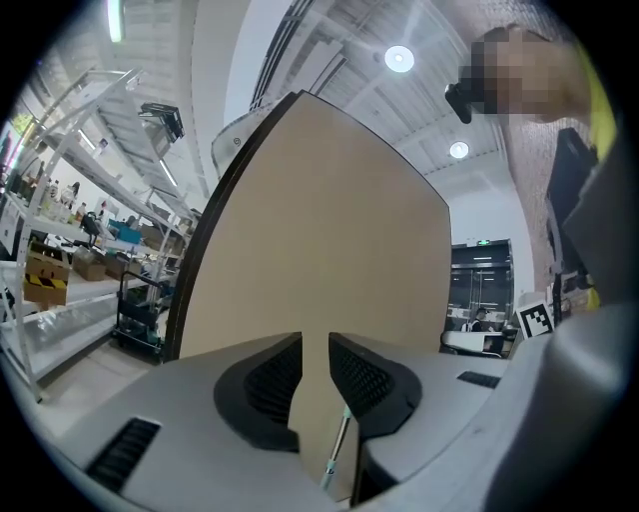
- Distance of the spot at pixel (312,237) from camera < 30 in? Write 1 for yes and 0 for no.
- 1
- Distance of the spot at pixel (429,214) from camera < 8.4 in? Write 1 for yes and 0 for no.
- 0
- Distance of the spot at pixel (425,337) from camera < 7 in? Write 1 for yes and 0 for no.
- 0
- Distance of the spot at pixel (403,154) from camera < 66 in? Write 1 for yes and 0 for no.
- 0
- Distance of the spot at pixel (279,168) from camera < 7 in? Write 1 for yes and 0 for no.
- 0
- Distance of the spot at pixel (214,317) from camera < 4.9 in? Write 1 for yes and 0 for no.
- 0
